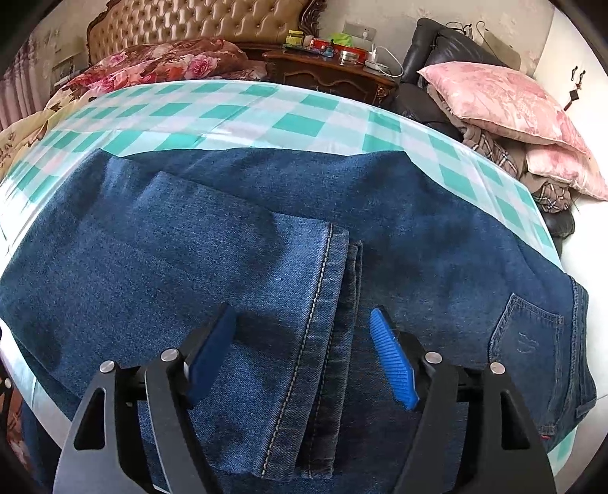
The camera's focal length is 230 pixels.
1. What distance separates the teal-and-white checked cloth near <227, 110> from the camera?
Depth: 28.1 centimetres.
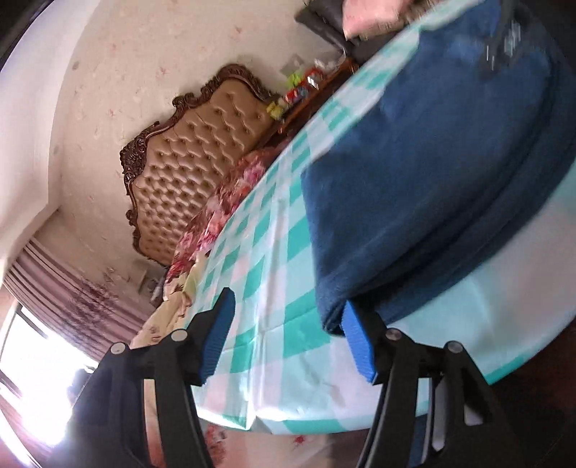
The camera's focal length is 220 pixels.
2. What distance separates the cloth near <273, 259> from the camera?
Depth: 26.2 centimetres.
